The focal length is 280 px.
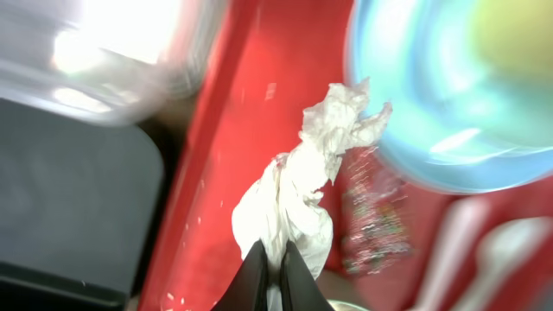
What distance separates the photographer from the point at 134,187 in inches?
7.81

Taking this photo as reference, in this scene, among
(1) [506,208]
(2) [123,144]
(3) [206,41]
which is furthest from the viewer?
(1) [506,208]

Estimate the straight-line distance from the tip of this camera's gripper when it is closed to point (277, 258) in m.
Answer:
0.013

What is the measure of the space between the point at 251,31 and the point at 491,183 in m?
0.185

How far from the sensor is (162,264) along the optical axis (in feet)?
0.688

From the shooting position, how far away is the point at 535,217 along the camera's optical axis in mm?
211

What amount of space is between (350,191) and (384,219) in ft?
0.121

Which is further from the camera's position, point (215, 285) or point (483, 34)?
point (215, 285)

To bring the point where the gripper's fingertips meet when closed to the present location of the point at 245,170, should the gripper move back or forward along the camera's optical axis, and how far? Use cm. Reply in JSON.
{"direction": "forward", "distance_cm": 10.1}

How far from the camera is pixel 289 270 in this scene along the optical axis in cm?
7.1

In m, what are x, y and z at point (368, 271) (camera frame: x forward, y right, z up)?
(0.226, 0.074, -0.093)

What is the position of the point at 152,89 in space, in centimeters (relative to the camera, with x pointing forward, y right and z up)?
(17.7, -7.8, 4.2)

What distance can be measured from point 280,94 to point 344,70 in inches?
1.70

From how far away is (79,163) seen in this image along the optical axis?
192 millimetres

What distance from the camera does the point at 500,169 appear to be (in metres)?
0.188

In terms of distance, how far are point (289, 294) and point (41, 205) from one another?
8.74 inches

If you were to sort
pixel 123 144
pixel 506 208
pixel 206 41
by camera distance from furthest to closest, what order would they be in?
pixel 506 208 > pixel 123 144 > pixel 206 41

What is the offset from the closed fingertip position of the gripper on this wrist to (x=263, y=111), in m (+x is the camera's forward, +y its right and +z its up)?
(0.089, -0.008, 0.063)

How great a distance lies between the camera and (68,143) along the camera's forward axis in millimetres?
187

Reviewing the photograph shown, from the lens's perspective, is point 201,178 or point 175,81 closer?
point 175,81

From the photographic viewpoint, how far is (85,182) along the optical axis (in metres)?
0.196

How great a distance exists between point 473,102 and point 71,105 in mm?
260

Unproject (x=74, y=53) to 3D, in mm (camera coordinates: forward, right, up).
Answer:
(169, -123, 63)

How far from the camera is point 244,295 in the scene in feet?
0.197

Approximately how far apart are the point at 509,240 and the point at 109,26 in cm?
31.5

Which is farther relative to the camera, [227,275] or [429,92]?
[227,275]

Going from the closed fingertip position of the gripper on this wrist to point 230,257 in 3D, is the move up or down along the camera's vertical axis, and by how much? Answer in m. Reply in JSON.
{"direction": "down", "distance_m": 0.046}
